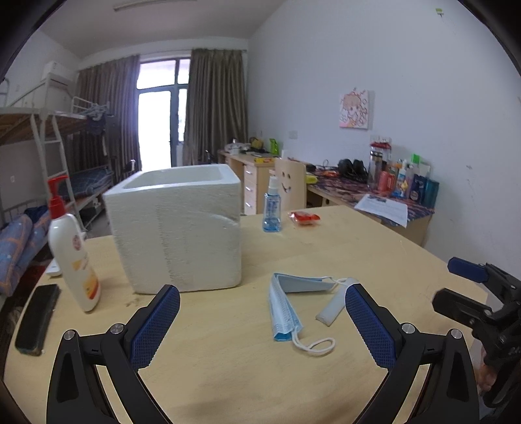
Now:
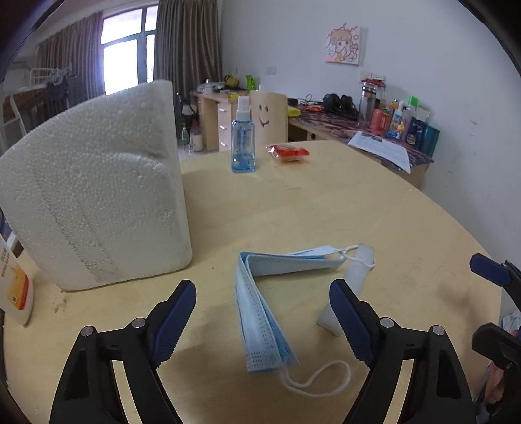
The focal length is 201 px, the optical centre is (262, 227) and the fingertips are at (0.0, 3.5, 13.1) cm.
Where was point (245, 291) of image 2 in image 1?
[274, 294]
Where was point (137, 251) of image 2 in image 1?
[210, 270]
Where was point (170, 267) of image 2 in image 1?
[226, 284]
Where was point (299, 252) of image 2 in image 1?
[307, 279]
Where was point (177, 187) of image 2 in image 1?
[240, 236]
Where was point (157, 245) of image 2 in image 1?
[223, 268]
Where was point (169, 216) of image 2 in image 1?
[234, 251]
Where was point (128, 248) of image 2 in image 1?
[205, 268]
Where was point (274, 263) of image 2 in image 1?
[293, 282]
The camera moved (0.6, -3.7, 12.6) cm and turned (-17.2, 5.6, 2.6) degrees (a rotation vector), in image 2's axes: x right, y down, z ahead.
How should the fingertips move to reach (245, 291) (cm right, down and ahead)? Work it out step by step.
Same point in image 1: (274, 294)
Lens distortion: small
With the camera's turn undone = (274, 294) rotated by (17.2, -5.6, -2.6) degrees = (256, 231)
Parallax in y = 231 - 291 = -60 px
Pixels from centre = 231 - 227 = 4 px
Depth = (focal length * move down - pixels from centre * move ahead) / parallax = (201 * (-3.7) - 4 * 12.6) / (-60) = (-743.7 - 50.4) / (-60) = -794.1 / (-60) = 13.2 cm
Right of the camera ~ -1.1 cm
Down from the camera ~ 4.4 cm
Offset = (right, down, depth) - fingertips = (-1.1, 4.4, 13.2) - (0.0, 3.5, 13.1) = (-1.1, 0.9, 0.1) cm
Is that point where the fingertips would close? yes
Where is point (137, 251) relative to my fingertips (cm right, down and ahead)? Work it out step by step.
Same point in image 1: (210, 270)
Lens distortion: too large to triangulate
Estimated depth ~ 14.3 cm
Right of the camera ~ -10.3 cm
Down from the camera ~ 2.0 cm
Offset = (right, down, depth) - fingertips = (-10.3, 2.0, 14.3) - (0.0, 3.5, 13.1) = (-10.3, -1.5, 1.2) cm
Is that point where the fingertips would close? no
